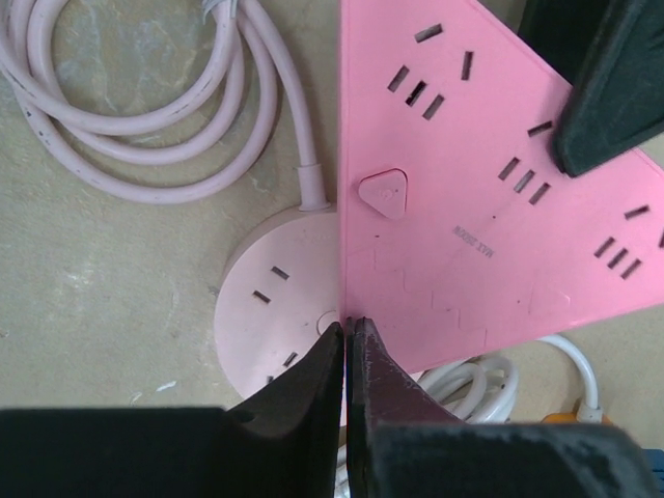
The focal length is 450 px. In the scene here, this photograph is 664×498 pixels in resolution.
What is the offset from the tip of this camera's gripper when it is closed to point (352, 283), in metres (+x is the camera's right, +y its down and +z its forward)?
(0.000, -0.014, 0.004)

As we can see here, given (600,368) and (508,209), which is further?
(600,368)

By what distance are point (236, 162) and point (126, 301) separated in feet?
0.263

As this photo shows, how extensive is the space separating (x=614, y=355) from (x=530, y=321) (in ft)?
0.503

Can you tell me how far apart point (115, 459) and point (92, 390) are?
21.4 centimetres

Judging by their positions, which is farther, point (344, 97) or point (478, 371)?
point (478, 371)

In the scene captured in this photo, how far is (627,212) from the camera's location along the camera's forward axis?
0.136 m

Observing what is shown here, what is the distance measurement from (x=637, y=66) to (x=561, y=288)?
7.2 centimetres

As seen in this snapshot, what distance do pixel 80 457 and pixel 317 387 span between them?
2.39 inches

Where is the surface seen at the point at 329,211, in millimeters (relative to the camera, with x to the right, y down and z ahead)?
(-1, -15, 182)

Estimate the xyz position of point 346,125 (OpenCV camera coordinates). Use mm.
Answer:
(5, -37, 135)

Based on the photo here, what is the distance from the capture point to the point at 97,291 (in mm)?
207

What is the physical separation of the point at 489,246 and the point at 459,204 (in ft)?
0.058

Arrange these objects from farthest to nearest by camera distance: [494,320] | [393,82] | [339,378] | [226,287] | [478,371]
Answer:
1. [478,371]
2. [226,287]
3. [494,320]
4. [393,82]
5. [339,378]

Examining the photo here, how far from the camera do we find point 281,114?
7.89 inches

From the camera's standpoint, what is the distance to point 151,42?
18.7cm

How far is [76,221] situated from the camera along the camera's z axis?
199mm

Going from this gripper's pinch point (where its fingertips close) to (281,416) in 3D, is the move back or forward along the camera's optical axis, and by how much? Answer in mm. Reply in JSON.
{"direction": "back", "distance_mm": 72}

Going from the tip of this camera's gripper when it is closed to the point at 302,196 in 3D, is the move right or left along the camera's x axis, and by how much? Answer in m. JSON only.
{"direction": "left", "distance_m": 0.020}

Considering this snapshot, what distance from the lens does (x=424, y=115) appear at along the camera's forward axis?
0.132 metres

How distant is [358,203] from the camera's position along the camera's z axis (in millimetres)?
143

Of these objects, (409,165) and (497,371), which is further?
(497,371)

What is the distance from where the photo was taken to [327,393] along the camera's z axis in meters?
0.090

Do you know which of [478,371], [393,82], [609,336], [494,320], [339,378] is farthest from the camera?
[609,336]

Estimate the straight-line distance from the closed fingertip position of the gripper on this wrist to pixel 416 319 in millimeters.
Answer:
24

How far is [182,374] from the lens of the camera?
0.724ft

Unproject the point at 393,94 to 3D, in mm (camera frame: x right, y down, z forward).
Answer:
(18, -45, 130)
